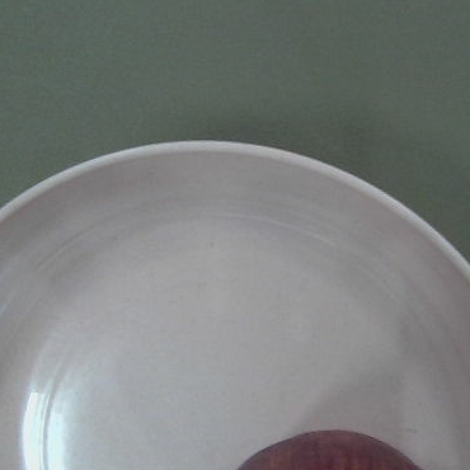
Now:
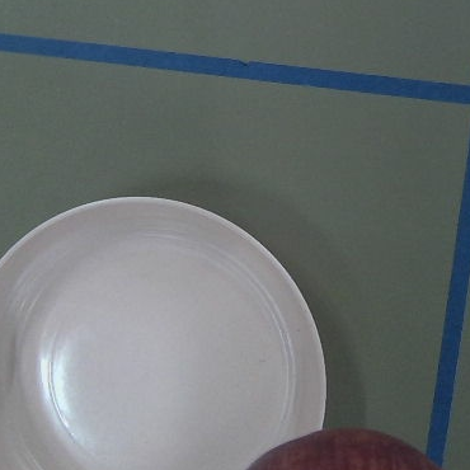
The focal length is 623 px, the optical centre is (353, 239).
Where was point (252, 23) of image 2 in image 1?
out of view
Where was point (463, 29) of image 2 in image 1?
out of view
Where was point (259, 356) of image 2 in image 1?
[410, 412]
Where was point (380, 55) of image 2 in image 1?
out of view
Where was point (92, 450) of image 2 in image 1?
out of view
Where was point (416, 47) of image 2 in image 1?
out of view
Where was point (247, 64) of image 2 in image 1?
out of view
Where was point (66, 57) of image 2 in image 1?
out of view
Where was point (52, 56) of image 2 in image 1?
out of view
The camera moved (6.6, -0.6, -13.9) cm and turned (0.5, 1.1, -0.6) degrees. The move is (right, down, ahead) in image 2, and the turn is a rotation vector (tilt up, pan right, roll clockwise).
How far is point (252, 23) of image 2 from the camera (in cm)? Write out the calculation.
In image 1: out of view, so can't triangulate
Depth ≈ 34.3 cm
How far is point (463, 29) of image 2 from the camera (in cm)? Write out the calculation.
In image 1: out of view, so can't triangulate
Depth ≈ 33.7 cm
